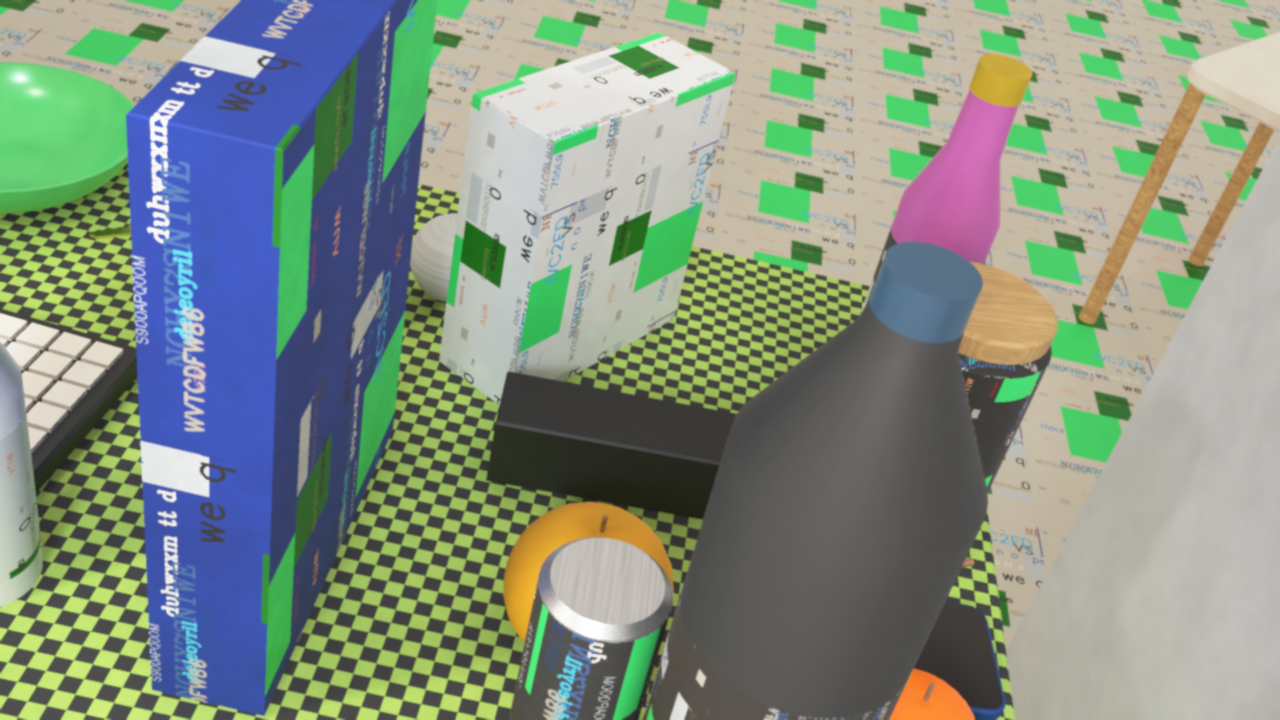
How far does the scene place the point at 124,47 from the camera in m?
2.37

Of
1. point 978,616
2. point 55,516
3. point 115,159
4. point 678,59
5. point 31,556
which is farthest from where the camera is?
point 115,159

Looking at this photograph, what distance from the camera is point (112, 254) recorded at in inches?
33.22

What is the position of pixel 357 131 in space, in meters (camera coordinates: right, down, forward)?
(-0.108, -0.088, 0.519)

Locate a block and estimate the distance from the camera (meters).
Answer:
(607, 445), 0.725 meters

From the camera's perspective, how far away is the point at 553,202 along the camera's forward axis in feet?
2.35

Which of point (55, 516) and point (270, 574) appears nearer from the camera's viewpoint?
point (270, 574)

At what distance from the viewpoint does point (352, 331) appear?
1.953ft

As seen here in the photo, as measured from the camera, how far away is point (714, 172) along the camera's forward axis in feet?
7.92

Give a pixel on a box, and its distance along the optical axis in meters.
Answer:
(579, 209), 0.739 meters

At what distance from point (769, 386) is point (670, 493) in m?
0.30

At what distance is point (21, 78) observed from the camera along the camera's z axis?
927mm

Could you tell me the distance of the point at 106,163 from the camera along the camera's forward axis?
0.90 m

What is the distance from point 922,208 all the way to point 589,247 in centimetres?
19.5

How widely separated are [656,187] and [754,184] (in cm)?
163.9

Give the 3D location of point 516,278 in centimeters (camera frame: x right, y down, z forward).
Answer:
(-6.8, -4.5, 74.6)

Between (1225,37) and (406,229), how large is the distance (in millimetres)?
3355

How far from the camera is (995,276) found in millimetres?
767

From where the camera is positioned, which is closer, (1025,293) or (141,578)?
(141,578)
